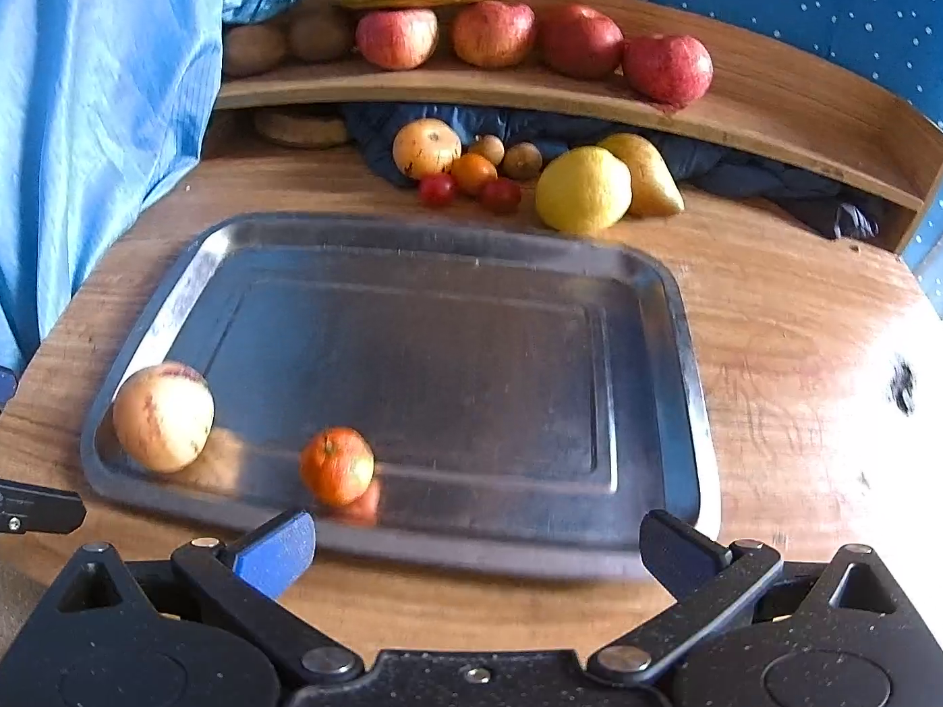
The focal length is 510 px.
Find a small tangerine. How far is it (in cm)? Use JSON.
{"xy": [335, 464], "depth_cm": 19.0}
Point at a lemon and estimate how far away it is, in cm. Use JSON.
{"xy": [582, 188], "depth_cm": 28.0}
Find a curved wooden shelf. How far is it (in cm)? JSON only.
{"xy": [774, 110], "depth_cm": 35.0}
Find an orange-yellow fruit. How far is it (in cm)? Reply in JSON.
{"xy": [427, 148], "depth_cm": 31.0}
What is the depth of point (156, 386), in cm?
18.2
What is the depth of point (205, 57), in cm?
28.9
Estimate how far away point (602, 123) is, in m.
0.333
